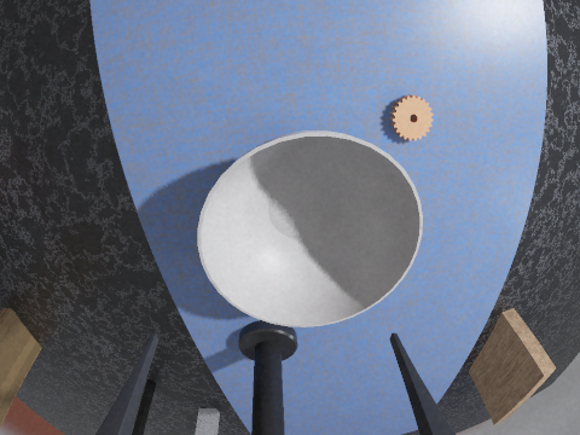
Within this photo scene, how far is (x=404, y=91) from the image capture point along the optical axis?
0.838 feet

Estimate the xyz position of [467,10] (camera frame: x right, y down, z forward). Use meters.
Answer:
(0.197, -0.226, 0.209)

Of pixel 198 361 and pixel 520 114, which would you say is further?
pixel 198 361

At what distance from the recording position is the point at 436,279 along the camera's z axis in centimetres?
38.0

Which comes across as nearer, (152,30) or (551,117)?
(152,30)

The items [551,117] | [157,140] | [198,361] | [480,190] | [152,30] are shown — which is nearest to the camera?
[152,30]

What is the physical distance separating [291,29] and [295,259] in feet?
0.81

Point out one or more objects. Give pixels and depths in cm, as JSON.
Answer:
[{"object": "gear", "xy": [404, 116], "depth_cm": 25.9}, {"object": "bowl", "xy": [309, 228], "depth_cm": 31.9}]

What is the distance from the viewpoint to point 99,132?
0.82 m

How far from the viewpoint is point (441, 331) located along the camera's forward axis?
0.45 meters

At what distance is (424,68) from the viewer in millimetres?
244

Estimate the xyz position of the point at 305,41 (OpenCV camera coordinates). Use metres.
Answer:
(0.015, -0.164, 0.230)

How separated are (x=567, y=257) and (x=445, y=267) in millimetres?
2003

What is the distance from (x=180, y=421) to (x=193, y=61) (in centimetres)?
273.1

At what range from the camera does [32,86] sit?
2.272 feet

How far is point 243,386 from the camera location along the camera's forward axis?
19.12 inches

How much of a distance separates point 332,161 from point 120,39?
253mm

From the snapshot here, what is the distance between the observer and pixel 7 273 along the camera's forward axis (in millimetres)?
1102
